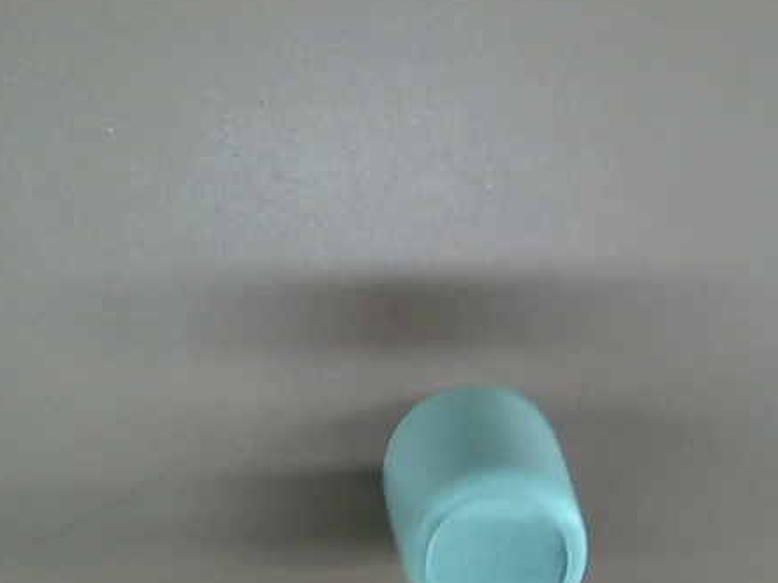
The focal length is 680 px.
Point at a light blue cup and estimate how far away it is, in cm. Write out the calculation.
Pixel: (484, 516)
Edges: (397, 538), (573, 488)
Span in the image = sqrt((573 - 397)**2 + (538 - 488)**2) = 183 px
True span ~ 5.8 cm
Depth = focal length * true span / span in the image = 680 * 5.8 / 183 = 21.6 cm
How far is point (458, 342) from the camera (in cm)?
27.4
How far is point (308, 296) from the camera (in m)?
0.267
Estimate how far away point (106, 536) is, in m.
0.279
